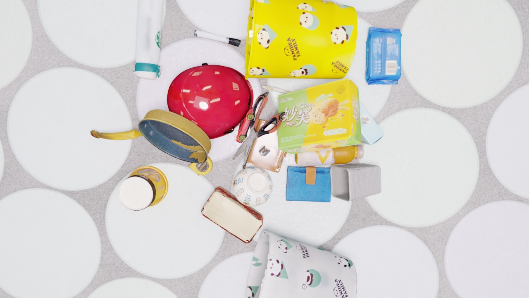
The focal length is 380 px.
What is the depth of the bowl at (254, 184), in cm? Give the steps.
Endpoints: (231, 187), (272, 187)
Actual size: about 11.5 cm
Apparent size = 272 - 231 = 41 px
Distance = focal length * actual size / apparent size = 380 * 11.5 / 41 = 106.6 cm
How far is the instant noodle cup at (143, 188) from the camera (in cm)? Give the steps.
Endpoints: (118, 188), (168, 188)
Actual size: about 13.8 cm
Apparent size = 168 - 118 = 50 px
Distance = focal length * actual size / apparent size = 380 * 13.8 / 50 = 104.9 cm
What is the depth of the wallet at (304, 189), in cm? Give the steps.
Endpoints: (286, 184), (330, 184)
Actual size: about 12.8 cm
Apparent size = 330 - 286 = 44 px
Distance = focal length * actual size / apparent size = 380 * 12.8 / 44 = 110.5 cm
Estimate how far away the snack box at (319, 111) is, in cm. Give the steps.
Endpoints: (278, 112), (359, 112)
Actual size: about 21.1 cm
Apparent size = 359 - 278 = 81 px
Distance = focal length * actual size / apparent size = 380 * 21.1 / 81 = 99.0 cm
